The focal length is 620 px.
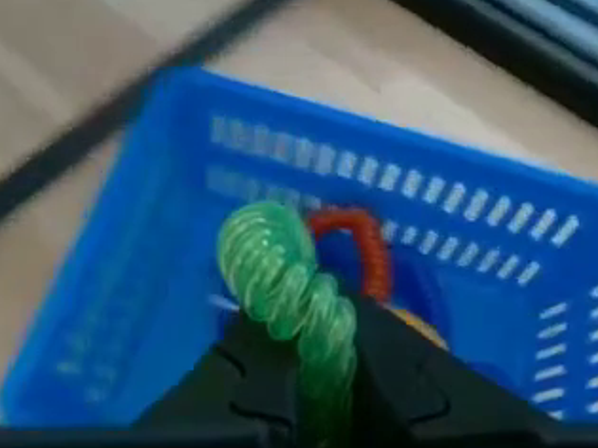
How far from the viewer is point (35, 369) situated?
0.456ft

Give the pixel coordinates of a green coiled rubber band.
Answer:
(293, 300)

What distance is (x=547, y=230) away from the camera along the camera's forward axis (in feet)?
0.654

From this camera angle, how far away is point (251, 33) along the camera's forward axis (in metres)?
0.274

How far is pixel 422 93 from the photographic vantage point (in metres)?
0.270

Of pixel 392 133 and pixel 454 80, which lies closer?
pixel 392 133

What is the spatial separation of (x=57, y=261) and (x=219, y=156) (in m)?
0.068

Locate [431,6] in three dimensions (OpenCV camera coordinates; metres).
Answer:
(0.061, -0.101, 0.286)

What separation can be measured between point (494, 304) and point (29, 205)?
0.170 meters

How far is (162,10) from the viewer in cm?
27.4

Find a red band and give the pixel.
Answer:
(354, 242)

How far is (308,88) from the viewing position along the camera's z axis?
0.263 m

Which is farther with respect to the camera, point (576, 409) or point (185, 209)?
point (185, 209)

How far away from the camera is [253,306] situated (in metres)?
0.088

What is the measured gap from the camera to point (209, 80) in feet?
0.607

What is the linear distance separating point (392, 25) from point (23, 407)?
22.7 cm

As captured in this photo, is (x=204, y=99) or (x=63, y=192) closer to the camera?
(x=204, y=99)

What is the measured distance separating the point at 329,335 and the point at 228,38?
21.4cm

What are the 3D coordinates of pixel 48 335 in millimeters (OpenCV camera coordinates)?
(-59, 26, 142)
